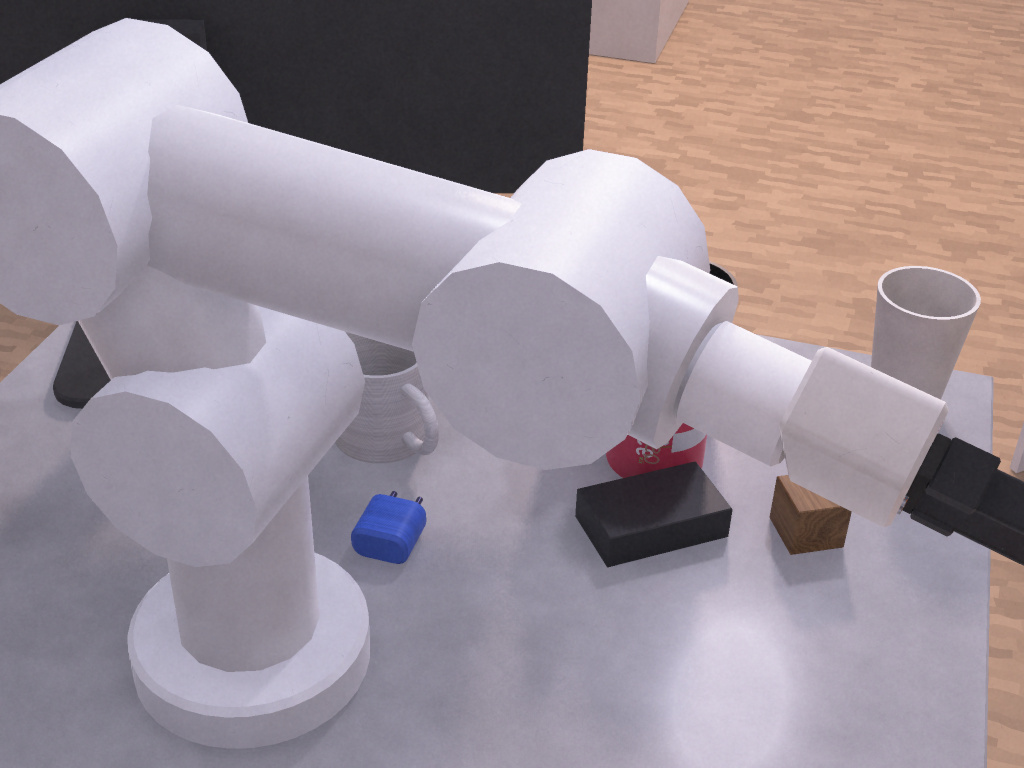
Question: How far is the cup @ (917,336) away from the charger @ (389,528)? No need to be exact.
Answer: 0.41 metres

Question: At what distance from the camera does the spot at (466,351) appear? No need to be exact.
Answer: 0.62 metres

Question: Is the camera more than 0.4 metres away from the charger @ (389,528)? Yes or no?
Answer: yes

